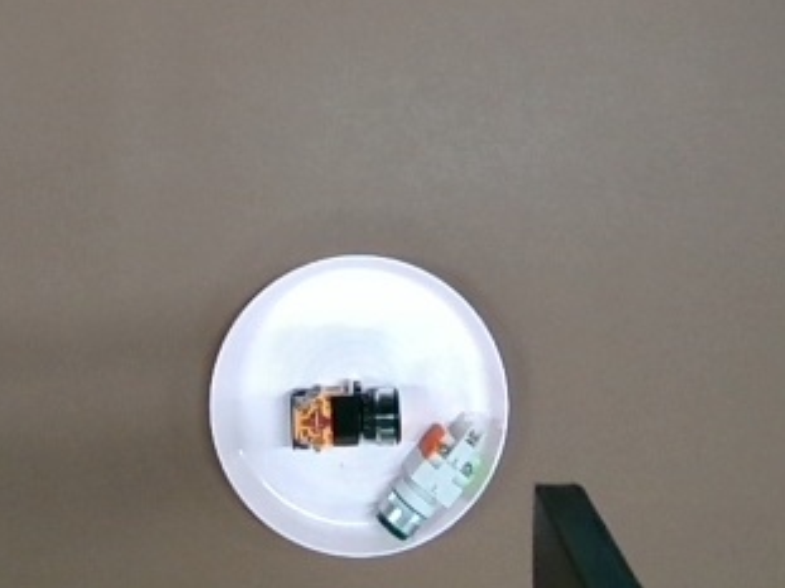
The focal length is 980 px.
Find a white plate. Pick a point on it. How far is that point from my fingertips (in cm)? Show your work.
Where the fingertips would meet: pixel (244, 505), depth ≈ 16.4 cm
White plate: pixel (372, 321), depth ≈ 62.1 cm
Forward = object depth − fingertip depth = 62.1 − 16.4 = 45.7 cm
Right of the fingertips ≈ 5.1 cm
Down from the fingertips ≈ 4.9 cm
Total distance = √(forward² + right² + down²) = √(45.7² + 5.1² + 4.9²) = 46.2 cm
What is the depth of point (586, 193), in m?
0.63
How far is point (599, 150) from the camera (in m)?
0.63
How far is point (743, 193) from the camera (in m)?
0.63
